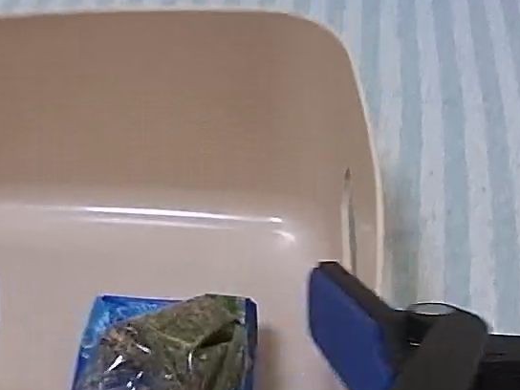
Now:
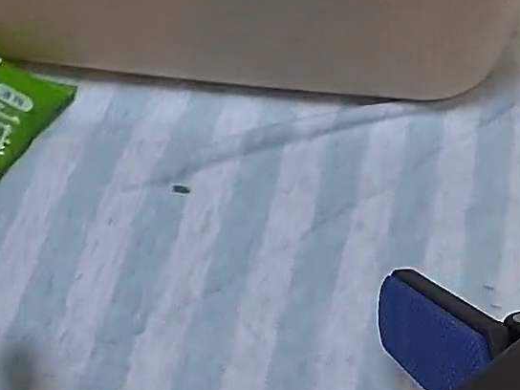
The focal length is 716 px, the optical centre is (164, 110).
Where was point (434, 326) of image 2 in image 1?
on the gripper
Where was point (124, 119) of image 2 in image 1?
out of view
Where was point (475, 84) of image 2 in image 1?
out of view
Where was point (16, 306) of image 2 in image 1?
out of view
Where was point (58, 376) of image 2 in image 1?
out of view
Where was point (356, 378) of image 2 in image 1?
out of view
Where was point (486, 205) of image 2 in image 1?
out of view
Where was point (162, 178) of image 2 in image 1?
out of view
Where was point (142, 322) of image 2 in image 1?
out of view
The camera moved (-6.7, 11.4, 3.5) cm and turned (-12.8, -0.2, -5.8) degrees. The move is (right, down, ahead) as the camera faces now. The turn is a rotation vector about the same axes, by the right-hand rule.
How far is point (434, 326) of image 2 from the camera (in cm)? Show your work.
In image 1: it moves with the camera, so can't triangulate
Estimated depth ≈ 11.0 cm
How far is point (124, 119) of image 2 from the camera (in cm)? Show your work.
In image 1: out of view, so can't triangulate
Estimated depth ≈ 23.4 cm
